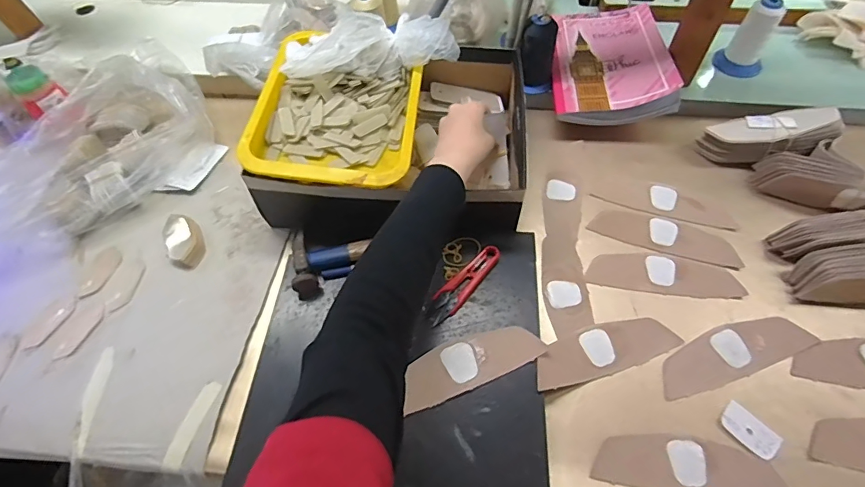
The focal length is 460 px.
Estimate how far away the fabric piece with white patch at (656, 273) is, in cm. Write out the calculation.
Edges: (584, 274), (747, 293)
True span ≈ 19.8 cm
Apparent span = √((747 − 584)² + (293 − 274)²) = 164 px
Distance from the camera = focal length × true span / apparent span = 460 × 19.8 / 164 = 55.5 cm
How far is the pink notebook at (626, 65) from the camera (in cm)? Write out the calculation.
Edges: (552, 81), (683, 81)
True span ≈ 20.4 cm
Apparent span = 683 − 552 = 131 px
Distance from the camera = focal length × true span / apparent span = 460 × 20.4 / 131 = 71.6 cm
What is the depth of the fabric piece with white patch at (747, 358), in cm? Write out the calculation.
Edges: (664, 397), (813, 335)
True span ≈ 17.7 cm
Apparent span = √((813 − 664)² + (397 − 335)²) = 161 px
Distance from the camera = focal length × true span / apparent span = 460 × 17.7 / 161 = 50.6 cm
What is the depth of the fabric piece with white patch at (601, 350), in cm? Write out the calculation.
Edges: (537, 386), (682, 340)
True span ≈ 16.7 cm
Apparent span = √((682 − 537)² + (386 − 340)²) = 152 px
Distance from the camera = focal length × true span / apparent span = 460 × 16.7 / 152 = 50.5 cm
